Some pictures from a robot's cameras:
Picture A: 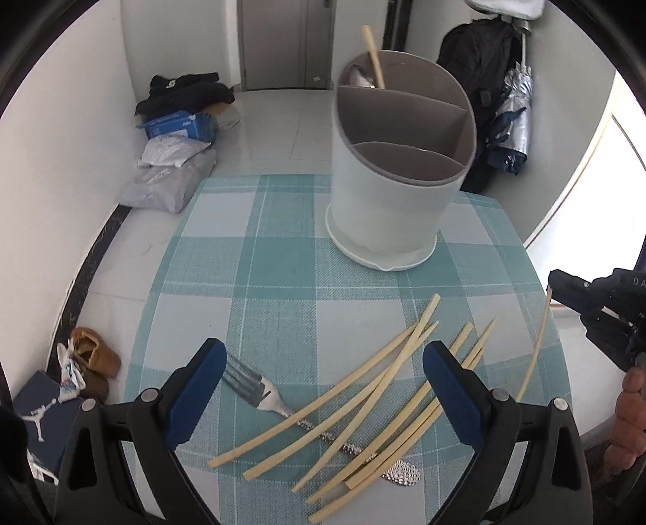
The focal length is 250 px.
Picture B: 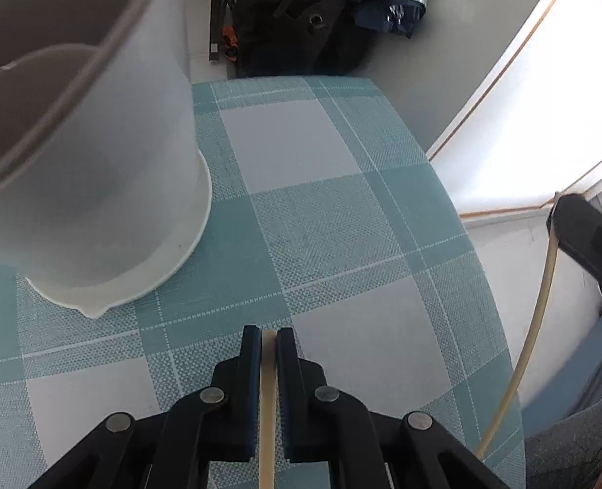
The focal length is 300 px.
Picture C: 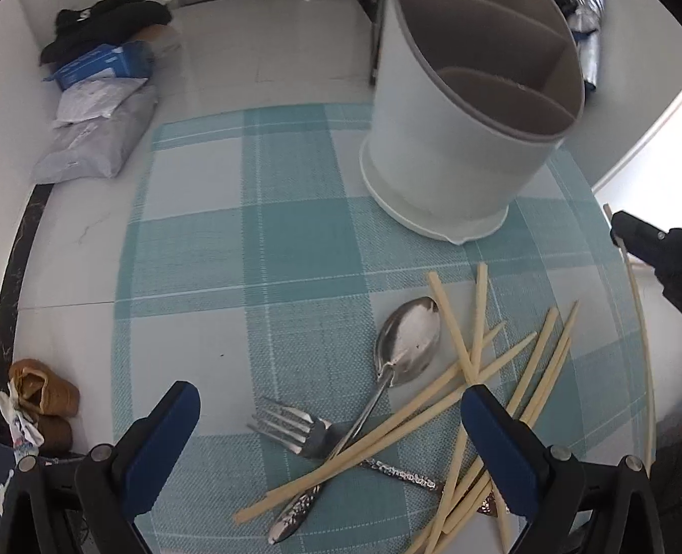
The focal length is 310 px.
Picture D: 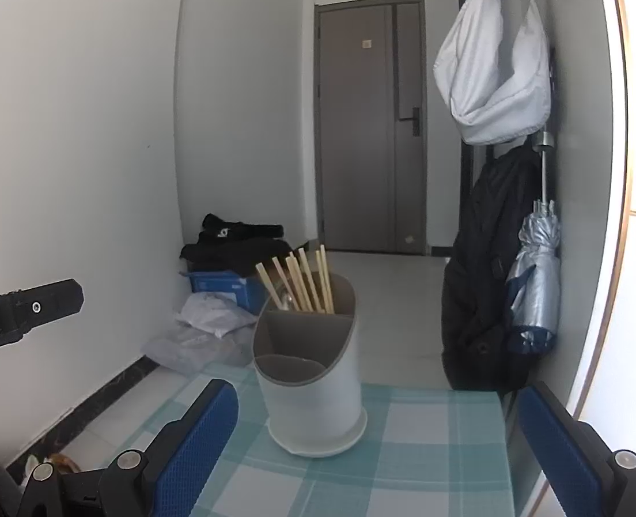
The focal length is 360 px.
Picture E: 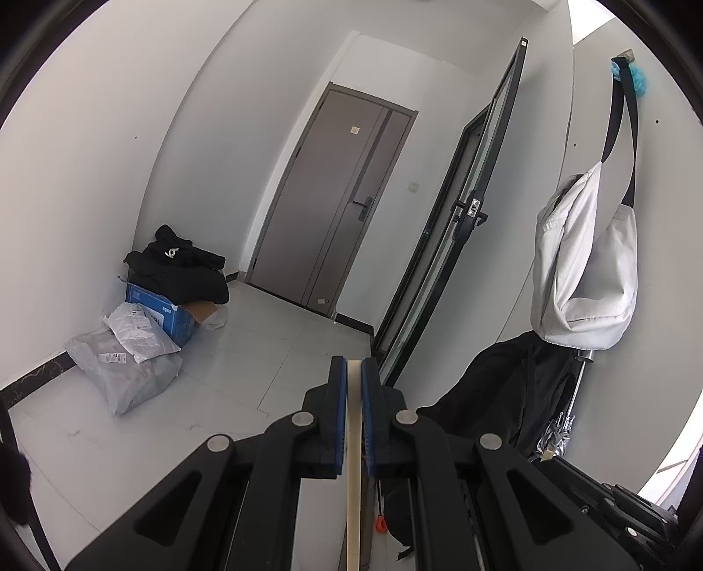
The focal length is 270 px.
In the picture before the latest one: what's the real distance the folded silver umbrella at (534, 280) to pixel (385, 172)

Roughly 220.6 cm.

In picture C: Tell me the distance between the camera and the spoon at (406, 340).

Roughly 16.5 cm.

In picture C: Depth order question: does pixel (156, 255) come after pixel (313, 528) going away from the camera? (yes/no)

Yes.

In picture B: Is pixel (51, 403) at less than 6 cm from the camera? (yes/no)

No.

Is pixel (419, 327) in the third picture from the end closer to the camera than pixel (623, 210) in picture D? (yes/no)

Yes.

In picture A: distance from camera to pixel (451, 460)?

Roughly 13.0 cm.

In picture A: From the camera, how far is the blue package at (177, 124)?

Roughly 85.2 cm.

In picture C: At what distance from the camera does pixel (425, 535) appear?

Roughly 12.0 cm.

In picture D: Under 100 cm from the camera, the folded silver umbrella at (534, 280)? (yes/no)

Yes.

